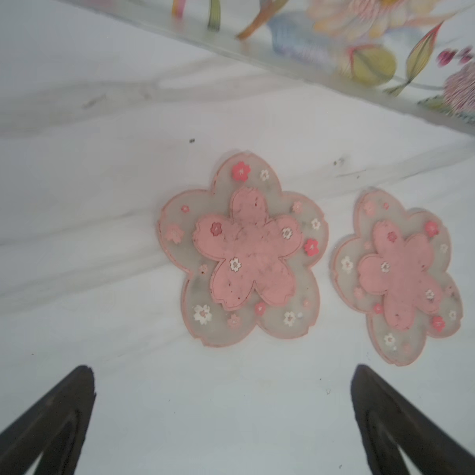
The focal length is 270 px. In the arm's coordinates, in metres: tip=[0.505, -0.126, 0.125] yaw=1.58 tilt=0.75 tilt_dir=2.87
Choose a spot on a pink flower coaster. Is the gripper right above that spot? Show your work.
Pink flower coaster: pixel (244, 234)
Going straight down, the gripper lands at: (182, 342)
Gap right in the image ≈ 0.049 m
Gap up in the image ≈ 0.080 m
Image right, in the arm's axes = (cos(yaw), sin(yaw)) = (cos(1.58), sin(1.58)) = (-0.009, 1.000)
Image up, in the arm's axes = (-sin(yaw), cos(yaw)) = (-1.000, -0.009)
Move = gap right × image right + gap up × image up = 0.049 × (-0.009, 1.000) + 0.080 × (-1.000, -0.009) = (-0.080, 0.048) m
Target = tip + move = (0.505, -0.126) + (-0.080, 0.048) = (0.425, -0.078) m
Distance to move = √((-0.080)² + 0.048²) = 0.093 m
Lined up (within 0.02 m)? 0.093 ≥ 0.02, so no
